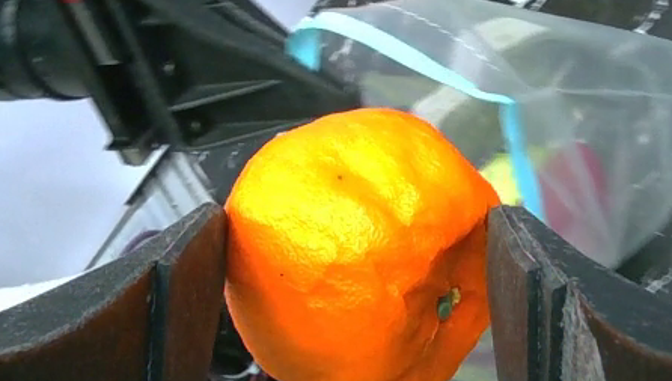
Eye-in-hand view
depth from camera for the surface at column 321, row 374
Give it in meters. It's roughly 0.140 meters from the lens.
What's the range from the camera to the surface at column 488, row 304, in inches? The camera is 6.1 inches from the surface at column 488, row 304.
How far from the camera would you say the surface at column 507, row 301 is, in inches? It's roughly 5.1 inches from the lens.
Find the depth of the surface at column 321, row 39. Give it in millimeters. Roughly 264 millimeters from the viewpoint.
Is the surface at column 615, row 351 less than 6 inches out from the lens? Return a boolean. True
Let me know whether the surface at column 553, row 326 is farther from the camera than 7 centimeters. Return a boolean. True
